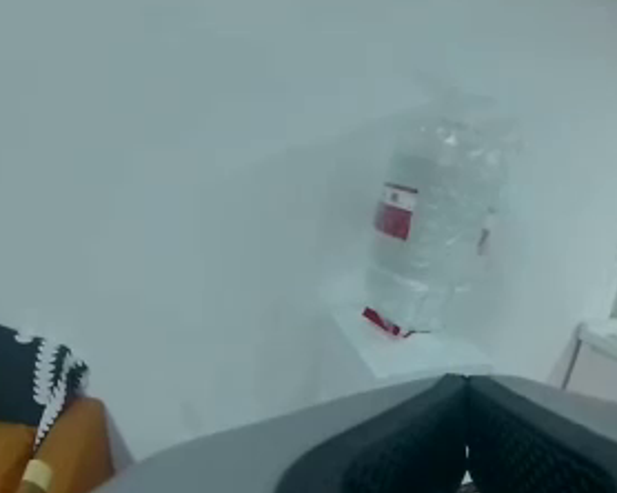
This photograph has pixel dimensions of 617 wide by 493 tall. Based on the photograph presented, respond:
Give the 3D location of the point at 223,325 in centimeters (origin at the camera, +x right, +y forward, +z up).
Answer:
(-20.2, 83.7, -18.0)

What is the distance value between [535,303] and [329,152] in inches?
33.90

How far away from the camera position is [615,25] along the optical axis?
79.5cm

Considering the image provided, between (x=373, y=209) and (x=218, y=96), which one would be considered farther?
(x=373, y=209)

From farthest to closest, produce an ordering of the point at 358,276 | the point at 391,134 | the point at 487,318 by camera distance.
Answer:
the point at 487,318, the point at 358,276, the point at 391,134

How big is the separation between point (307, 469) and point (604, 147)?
144.2cm

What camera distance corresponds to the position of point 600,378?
93.9 centimetres

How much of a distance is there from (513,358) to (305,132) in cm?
99.9

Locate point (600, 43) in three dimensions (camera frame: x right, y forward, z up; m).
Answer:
(1.032, 0.801, 0.805)

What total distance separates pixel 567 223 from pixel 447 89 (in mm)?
666

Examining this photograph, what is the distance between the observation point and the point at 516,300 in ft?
3.128

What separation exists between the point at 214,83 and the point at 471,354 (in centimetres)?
80.2

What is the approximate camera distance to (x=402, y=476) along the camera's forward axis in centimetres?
8.2

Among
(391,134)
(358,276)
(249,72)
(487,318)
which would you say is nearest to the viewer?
(249,72)

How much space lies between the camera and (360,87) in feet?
2.483

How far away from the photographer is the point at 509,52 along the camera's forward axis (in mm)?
772

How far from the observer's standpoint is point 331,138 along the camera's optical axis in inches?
30.54

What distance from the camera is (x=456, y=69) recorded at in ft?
2.525

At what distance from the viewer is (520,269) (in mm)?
932

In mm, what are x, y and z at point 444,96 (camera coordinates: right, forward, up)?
(332, 783, 400)

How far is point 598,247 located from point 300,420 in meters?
1.437

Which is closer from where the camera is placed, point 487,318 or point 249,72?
point 249,72
